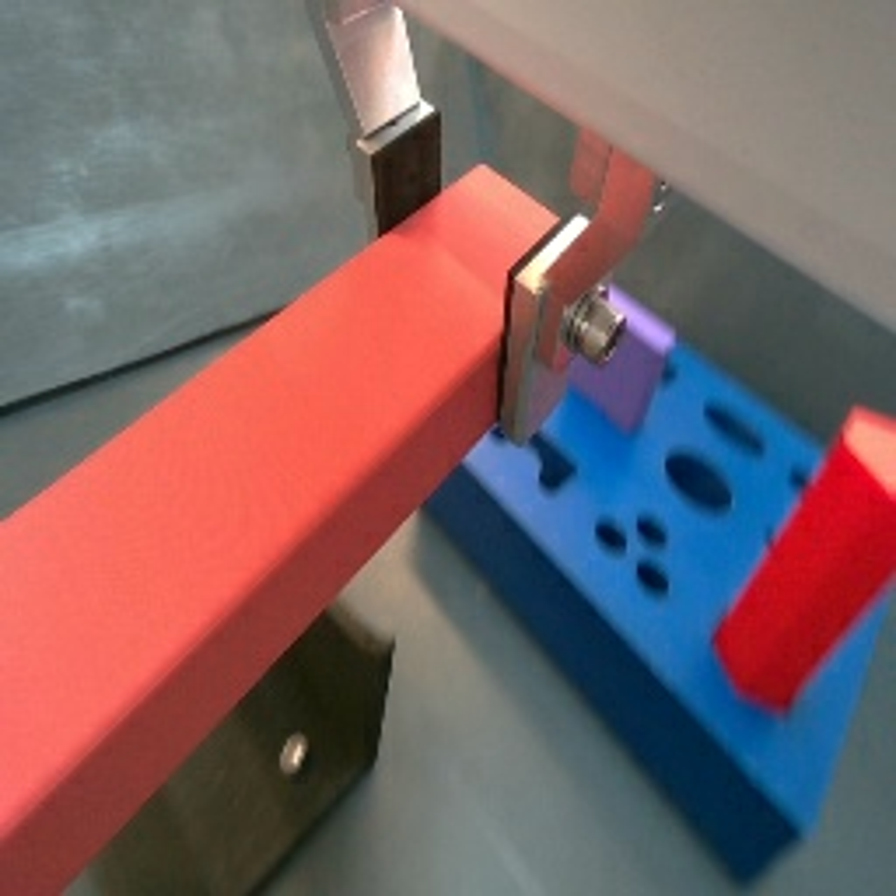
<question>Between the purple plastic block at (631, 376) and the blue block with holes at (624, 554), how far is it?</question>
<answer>94 mm</answer>
